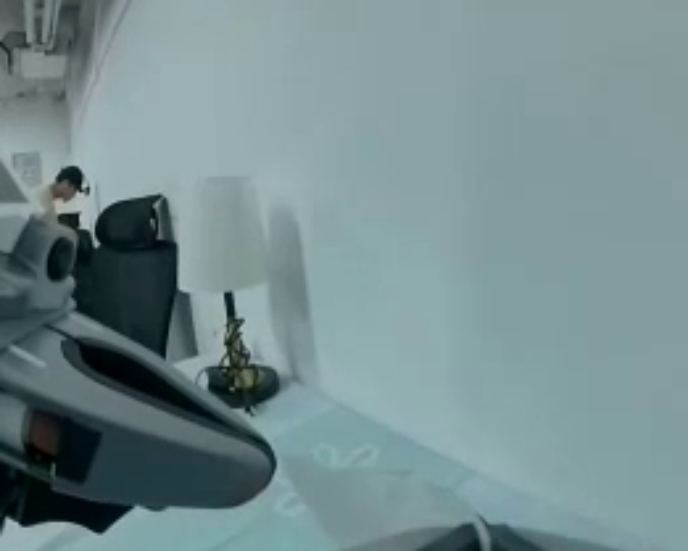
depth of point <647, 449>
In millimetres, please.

277 millimetres.

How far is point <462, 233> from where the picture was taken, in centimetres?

43.0 centimetres.

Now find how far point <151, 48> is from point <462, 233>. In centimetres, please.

149.2 centimetres.

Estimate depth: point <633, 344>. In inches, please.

11.2 inches.

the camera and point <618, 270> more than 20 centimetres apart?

Yes.

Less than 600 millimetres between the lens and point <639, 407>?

Yes.

